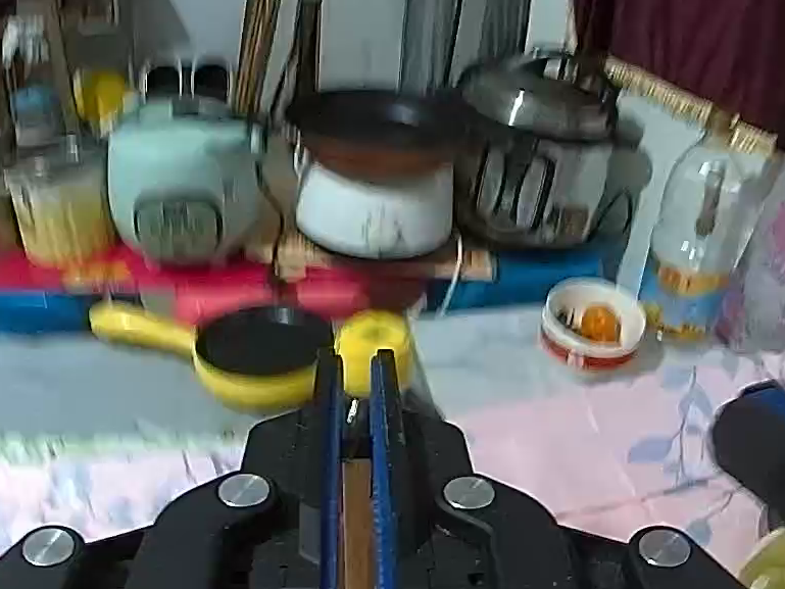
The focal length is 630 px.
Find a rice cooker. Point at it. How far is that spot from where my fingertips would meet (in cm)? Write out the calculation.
Where the fingertips would meet: at (355, 375), depth ~ 13.1 cm
Rice cooker: at (186, 191), depth ~ 76.7 cm
Ahead = object depth - fingertip depth = 76.7 - 13.1 = 63.6 cm
Right of the fingertips ~ -21.3 cm
Down from the fingertips ~ -6.0 cm
Distance = sqrt(ahead**2 + right**2 + down**2) = sqrt(63.6**2 + (-21.3)**2 + (-6.0)**2) = 67.3 cm
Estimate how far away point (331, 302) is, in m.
0.826
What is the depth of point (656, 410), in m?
0.566
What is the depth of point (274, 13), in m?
2.168
